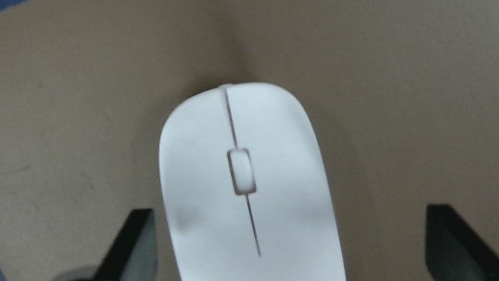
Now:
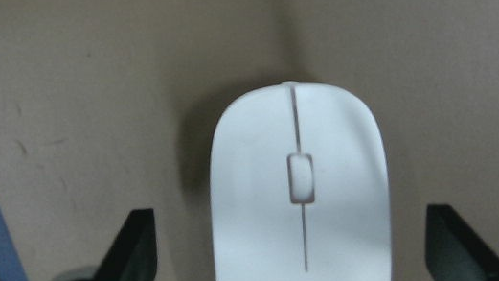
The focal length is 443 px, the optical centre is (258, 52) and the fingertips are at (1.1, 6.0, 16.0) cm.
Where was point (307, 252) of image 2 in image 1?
[258, 238]
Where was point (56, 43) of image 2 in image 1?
[9, 79]
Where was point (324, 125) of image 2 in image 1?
[256, 120]
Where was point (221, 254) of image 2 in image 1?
[180, 250]
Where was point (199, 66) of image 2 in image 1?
[143, 81]
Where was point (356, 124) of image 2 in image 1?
[287, 116]
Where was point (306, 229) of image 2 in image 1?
[253, 217]
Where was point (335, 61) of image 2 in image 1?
[267, 61]
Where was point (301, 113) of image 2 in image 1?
[234, 111]
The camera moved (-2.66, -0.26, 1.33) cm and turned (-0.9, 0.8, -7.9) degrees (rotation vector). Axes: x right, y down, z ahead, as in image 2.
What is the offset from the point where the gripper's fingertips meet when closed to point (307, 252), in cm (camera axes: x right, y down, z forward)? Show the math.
Match in image 1: (258, 238)
Lens distortion: small
With the camera's turn undone = (258, 238) rotated by (0.9, -0.8, 7.9) degrees = (227, 228)
Disparity in x = 227 − 307 = -80 px
Pixels from centre = 227 − 258 = -31 px
Depth = (focal length × move right − pixels from centre × move ahead) ÷ disparity = (443 × (-2.66) − (-31) × 1.33) ÷ (-80) = (-1178.38 − (-41.23)) ÷ (-80) = -1137.15 ÷ (-80) = 14.2 cm
Right of the camera = (x − centre x) × depth ÷ focal length = (307 − 258) × 14.2 ÷ 443 = 1.6 cm
Down from the camera = (y − centre y) × depth ÷ focal length = (252 − 52) × 14.2 ÷ 443 = 6.4 cm
From the fingertips = (right, down, depth) − fingertips = (1.6, 6.4, 14.2) − (1.1, 6.0, 16.0) = (0.5, 0.4, -1.8) cm
Between the fingers? yes
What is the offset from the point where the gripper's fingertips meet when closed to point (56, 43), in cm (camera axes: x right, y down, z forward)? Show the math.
Match in image 1: (9, 79)
Lens distortion: small
With the camera's turn undone = (9, 79) rotated by (0.9, -0.8, 7.9) degrees = (0, 37)
Disparity in x = 0 − 56 = -56 px
Pixels from centre = 0 − 258 = -258 px
Depth = (focal length × move right − pixels from centre × move ahead) ÷ disparity = (443 × (-2.66) − (-258) × 1.33) ÷ (-56) = (-1178.38 − (-343.14)) ÷ (-56) = -835.24 ÷ (-56) = 14.9 cm
Right of the camera = (x − centre x) × depth ÷ focal length = (56 − 258) × 14.9 ÷ 443 = -6.8 cm
Down from the camera = (y − centre y) × depth ÷ focal length = (43 − 52) × 14.9 ÷ 443 = -0.3 cm
From the fingertips = (right, down, depth) − fingertips = (-6.8, -0.3, 14.9) − (1.1, 6.0, 16.0) = (-7.9, -6.3, -1.1) cm
Between the fingers? no
